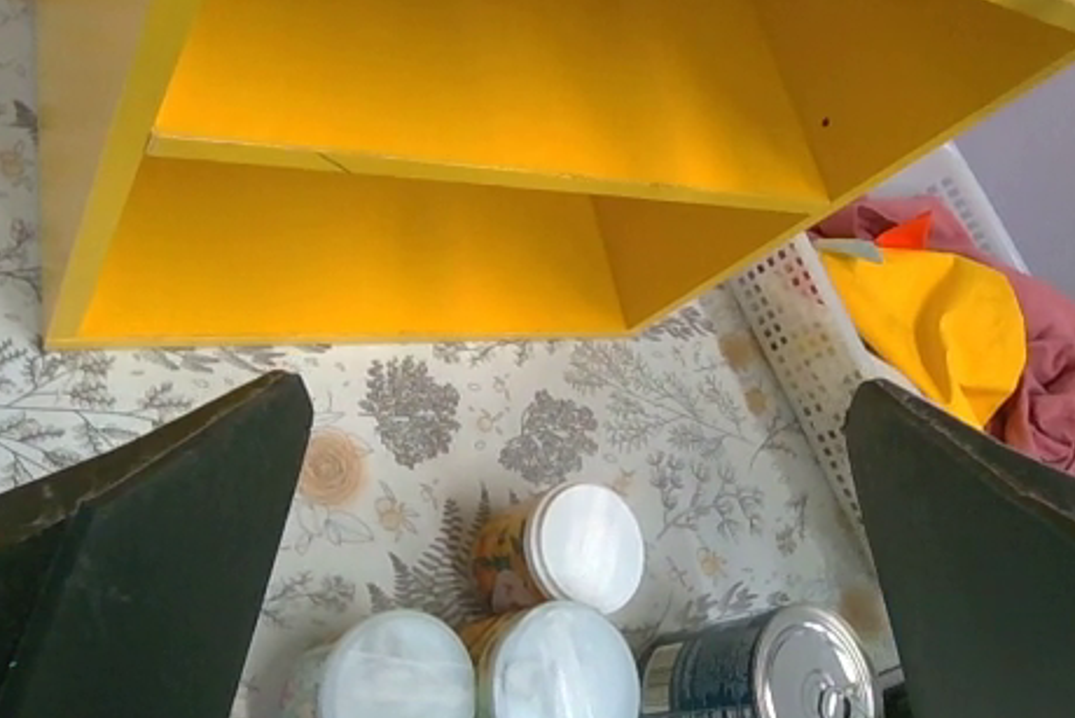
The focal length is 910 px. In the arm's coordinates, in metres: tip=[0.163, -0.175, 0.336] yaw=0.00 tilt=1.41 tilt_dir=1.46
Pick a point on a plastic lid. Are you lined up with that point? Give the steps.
Plastic lid: at (400, 674)
Where the gripper would land, going straight down: (153, 635)
Error right in the image ≈ 0.087 m
Error up in the image ≈ -0.016 m
Image right, in the arm's axes = (cos(yaw), sin(yaw)) = (cos(0.00), sin(0.00)) = (1.000, 0.000)
Image up, in the arm's axes = (-sin(yaw), cos(yaw)) = (0.000, 1.000)
Move = error right × image right + error up × image up = 0.087 × (1.000, 0.000) + (-0.016) × (0.000, 1.000) = (0.087, -0.016) m
Target = tip + move = (0.163, -0.175) + (0.087, -0.016) = (0.250, -0.191) m
Length of the move = √(0.087² + (-0.016)²) = 0.088 m
Lined up (within 0.02 m)? 0.088 ≥ 0.02, so no
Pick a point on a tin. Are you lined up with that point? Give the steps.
Tin: at (767, 698)
Where the gripper would land, going straight down: (153, 635)
Error right in the image ≈ 0.255 m
Error up in the image ≈ -0.020 m
Image right, in the arm's axes = (cos(yaw), sin(yaw)) = (cos(0.00), sin(0.00)) = (1.000, 0.000)
Image up, in the arm's axes = (-sin(yaw), cos(yaw)) = (0.000, 1.000)
Move = error right × image right + error up × image up = 0.255 × (1.000, 0.000) + (-0.020) × (0.000, 1.000) = (0.255, -0.020) m
Target = tip + move = (0.163, -0.175) + (0.255, -0.020) = (0.418, -0.195) m
Length of the move = √(0.255² + (-0.020)²) = 0.256 m
Lined up (within 0.02 m)? 0.256 ≥ 0.02, so no
